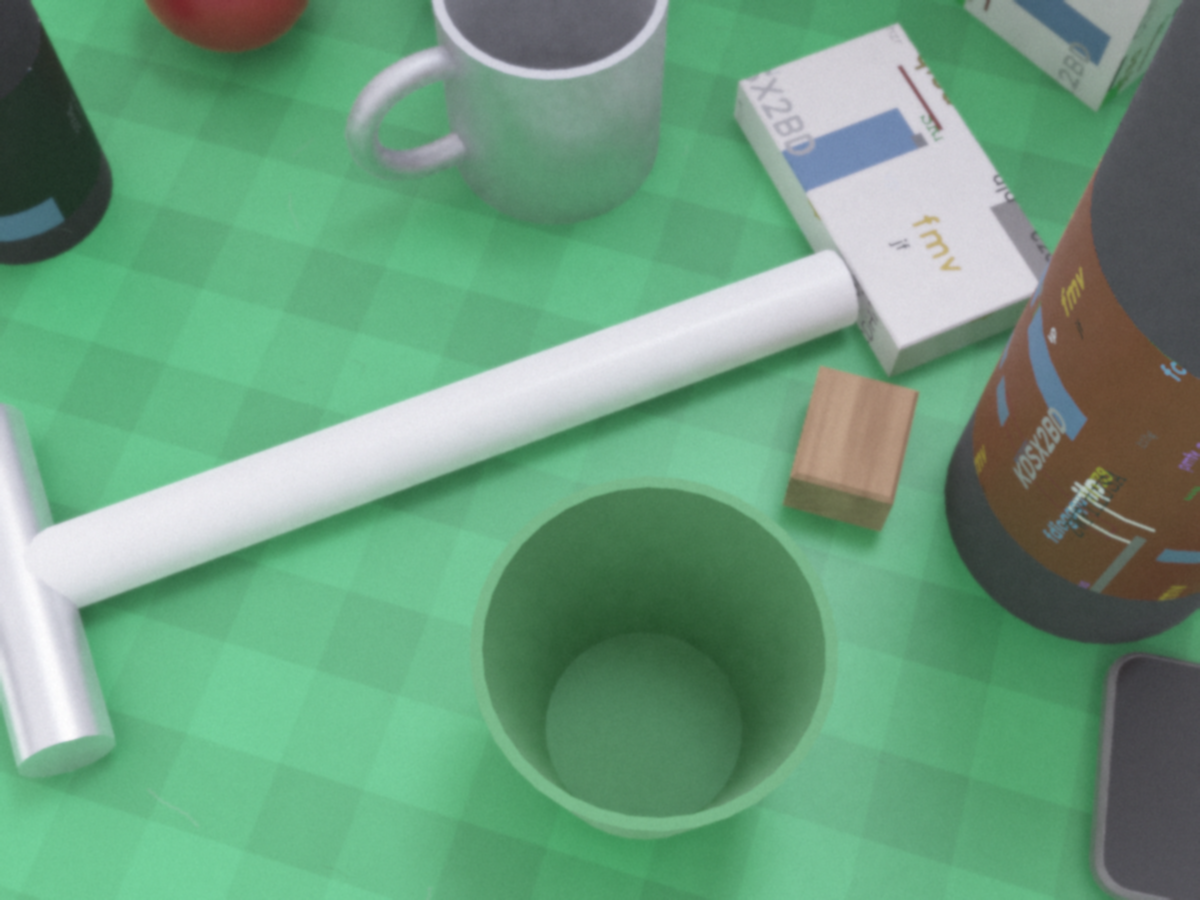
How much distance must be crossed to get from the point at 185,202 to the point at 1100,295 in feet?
1.035

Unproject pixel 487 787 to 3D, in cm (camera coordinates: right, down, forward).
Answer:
(-3.2, 9.6, 44.3)

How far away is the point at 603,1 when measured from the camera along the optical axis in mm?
517

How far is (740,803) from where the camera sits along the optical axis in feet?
1.182

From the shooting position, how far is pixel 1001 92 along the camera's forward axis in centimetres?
54.6

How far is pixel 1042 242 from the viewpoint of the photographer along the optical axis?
49.7 centimetres

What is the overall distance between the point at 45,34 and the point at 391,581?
19.4 cm

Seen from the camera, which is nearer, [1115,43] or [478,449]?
[478,449]

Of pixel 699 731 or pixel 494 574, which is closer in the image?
pixel 494 574

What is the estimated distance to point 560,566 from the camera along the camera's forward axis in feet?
1.346

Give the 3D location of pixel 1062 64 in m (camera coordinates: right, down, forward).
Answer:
(0.161, -0.134, 0.540)

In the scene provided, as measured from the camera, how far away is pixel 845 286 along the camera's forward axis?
485 mm

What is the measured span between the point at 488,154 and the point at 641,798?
207mm

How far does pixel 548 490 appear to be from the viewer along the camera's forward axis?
0.482 metres

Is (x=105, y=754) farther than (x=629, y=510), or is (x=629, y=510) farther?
(x=105, y=754)

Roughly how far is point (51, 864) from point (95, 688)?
5.0 cm

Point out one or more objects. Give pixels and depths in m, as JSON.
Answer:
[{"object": "mug", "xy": [529, 116], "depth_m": 0.469}, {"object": "box", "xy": [895, 195], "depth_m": 0.504}]

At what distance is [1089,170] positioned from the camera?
1.748 ft
